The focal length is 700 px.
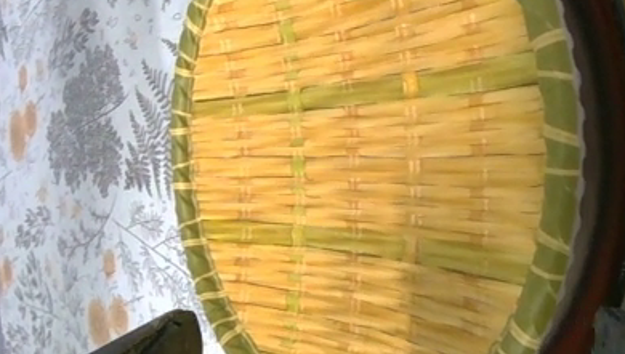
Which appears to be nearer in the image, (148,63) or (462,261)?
(462,261)

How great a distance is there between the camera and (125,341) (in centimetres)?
12.3

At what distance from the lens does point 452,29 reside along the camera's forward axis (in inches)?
6.87

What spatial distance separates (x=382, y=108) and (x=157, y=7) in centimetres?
28.1

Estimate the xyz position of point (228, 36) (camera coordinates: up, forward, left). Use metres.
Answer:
(0.049, 0.254, 0.028)

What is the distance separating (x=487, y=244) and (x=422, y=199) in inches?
1.10

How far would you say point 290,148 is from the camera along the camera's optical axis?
0.781ft

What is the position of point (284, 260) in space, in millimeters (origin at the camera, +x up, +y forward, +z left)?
(-29, 242, 9)

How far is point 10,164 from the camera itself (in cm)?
69.1

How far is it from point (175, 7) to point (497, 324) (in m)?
0.324

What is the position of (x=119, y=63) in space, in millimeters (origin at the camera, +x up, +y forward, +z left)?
(75, 492, 127)

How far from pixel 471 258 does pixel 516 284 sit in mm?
17

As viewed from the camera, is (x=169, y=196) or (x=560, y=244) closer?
(x=560, y=244)

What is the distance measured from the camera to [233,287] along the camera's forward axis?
0.261 metres

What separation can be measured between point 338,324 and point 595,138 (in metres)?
0.107

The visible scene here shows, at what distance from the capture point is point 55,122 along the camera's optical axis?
59.1 centimetres

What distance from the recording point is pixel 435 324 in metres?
0.182

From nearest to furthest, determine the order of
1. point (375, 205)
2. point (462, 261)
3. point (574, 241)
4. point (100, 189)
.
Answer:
point (574, 241), point (462, 261), point (375, 205), point (100, 189)

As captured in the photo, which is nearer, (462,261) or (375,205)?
(462,261)

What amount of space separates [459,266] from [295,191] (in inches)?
3.05

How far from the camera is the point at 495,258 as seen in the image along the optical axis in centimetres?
16.3

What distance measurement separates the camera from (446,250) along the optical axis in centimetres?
18.0

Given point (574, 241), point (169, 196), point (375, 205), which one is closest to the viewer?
point (574, 241)
